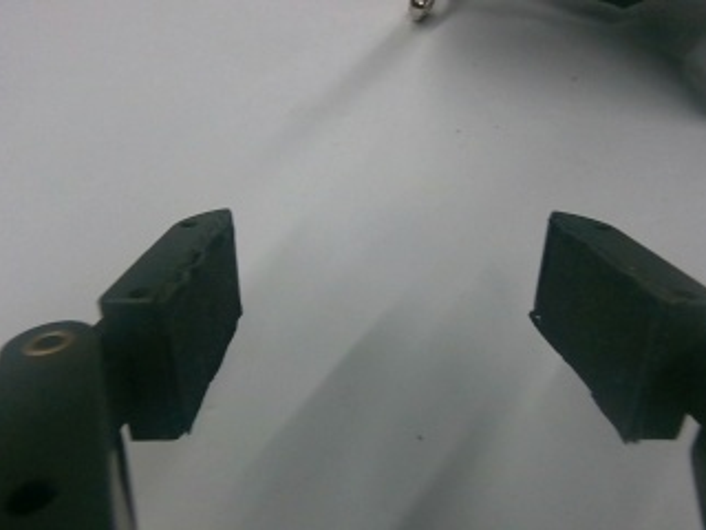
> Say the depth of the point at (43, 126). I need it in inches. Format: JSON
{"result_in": 7.8}
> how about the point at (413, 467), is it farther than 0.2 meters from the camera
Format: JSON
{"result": false}
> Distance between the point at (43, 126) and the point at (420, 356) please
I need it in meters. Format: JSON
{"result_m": 0.181}
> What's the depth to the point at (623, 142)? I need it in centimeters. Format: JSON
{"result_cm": 15.4}
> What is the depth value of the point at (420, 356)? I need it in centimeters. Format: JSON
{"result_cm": 12.7}
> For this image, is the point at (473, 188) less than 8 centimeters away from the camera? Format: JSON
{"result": false}
